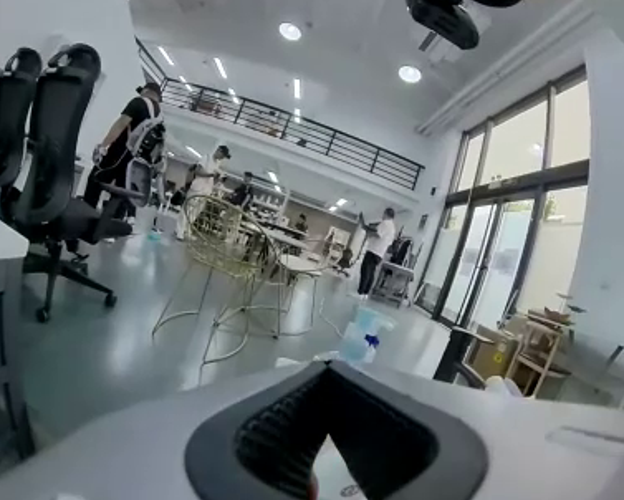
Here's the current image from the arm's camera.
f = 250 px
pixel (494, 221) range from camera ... 3.54 m
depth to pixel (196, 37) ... 5.38 m
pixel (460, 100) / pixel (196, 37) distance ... 7.22 m
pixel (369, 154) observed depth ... 6.18 m
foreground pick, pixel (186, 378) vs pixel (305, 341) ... pixel (186, 378)
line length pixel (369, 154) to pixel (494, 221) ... 3.67 m
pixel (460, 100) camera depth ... 4.35 m
